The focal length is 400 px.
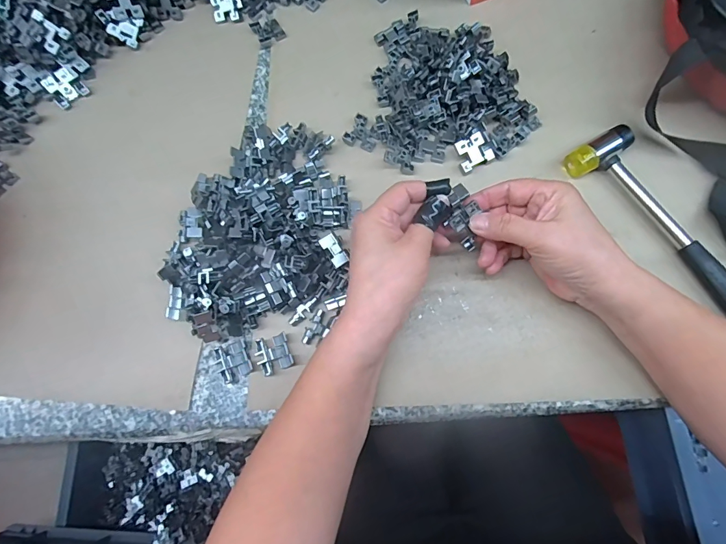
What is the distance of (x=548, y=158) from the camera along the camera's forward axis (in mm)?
371

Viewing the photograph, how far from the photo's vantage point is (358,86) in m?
0.402

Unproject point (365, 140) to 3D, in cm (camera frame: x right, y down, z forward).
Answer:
(0.3, -12.9, 38.6)

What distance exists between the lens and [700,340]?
26.3 cm

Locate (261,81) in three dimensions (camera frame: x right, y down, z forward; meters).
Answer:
(-0.107, -0.202, 0.417)

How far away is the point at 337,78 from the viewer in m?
0.406

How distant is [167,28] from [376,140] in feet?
0.931

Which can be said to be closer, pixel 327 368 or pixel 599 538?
pixel 327 368

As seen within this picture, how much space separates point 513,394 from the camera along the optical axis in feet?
1.035

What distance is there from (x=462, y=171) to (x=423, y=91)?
0.302ft

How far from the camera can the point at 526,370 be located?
320 millimetres

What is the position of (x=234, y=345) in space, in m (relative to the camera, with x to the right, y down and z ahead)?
(-0.107, 0.061, 0.342)

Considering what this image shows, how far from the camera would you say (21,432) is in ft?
1.093

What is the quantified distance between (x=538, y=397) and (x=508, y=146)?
225 mm

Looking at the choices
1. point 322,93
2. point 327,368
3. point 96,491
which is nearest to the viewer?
point 327,368

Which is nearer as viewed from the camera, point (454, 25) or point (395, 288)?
point (395, 288)

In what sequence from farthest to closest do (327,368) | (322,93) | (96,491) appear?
(96,491), (322,93), (327,368)

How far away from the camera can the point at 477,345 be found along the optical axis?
32.8cm

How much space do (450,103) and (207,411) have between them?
13.54 inches

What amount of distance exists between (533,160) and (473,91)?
86 millimetres

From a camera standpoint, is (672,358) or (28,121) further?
(28,121)

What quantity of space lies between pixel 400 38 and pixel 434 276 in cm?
25.9

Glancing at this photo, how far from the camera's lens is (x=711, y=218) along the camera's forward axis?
34.1cm
